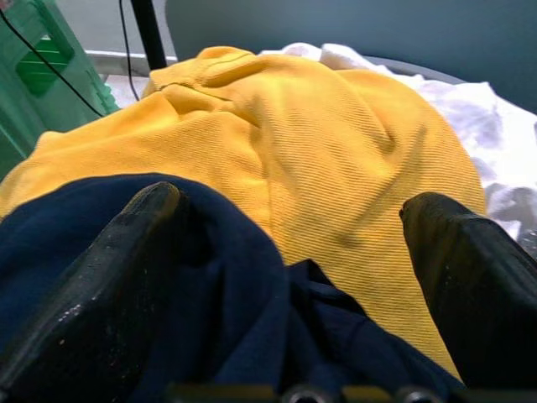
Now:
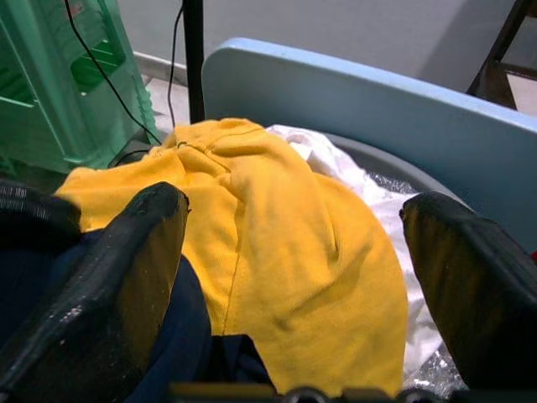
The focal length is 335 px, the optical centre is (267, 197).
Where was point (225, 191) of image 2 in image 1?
[232, 116]
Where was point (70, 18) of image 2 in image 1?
[1, 13]
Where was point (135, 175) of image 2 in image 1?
[120, 124]
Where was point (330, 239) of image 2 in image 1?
[378, 129]
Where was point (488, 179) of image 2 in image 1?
[514, 55]
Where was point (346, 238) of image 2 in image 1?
[399, 122]
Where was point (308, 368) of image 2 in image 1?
[389, 285]
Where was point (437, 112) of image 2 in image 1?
out of view
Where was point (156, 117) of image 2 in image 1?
hidden
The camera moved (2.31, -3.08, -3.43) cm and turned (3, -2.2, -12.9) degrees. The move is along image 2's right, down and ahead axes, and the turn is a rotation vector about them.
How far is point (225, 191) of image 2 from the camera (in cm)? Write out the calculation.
Same point in image 1: (232, 116)
Lens distortion: small
With the camera's turn undone = (232, 116) rotated by (-3, 2.2, 12.9) degrees = (262, 130)
Disparity in y = 130 - 191 = -61 px
Pixels from centre = 130 - 197 = -67 px
Depth = (focal length × move down - pixels from centre × move ahead) / disparity = (335 × (-3.08) - (-67) × (-3.43)) / (-61) = (-1031.8 - 229.81) / (-61) = -1261.61 / (-61) = 20.7 cm
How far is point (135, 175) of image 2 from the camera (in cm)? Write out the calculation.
Same point in image 1: (120, 124)
Lens distortion: small
With the camera's turn undone = (120, 124) rotated by (-3, 2.2, 12.9) degrees = (154, 114)
Disparity in y = 114 - 175 = -61 px
Pixels from centre = 114 - 197 = -83 px
Depth = (focal length × move down - pixels from centre × move ahead) / disparity = (335 × (-3.08) - (-83) × (-3.43)) / (-61) = (-1031.8 - 284.69) / (-61) = -1316.49 / (-61) = 21.6 cm
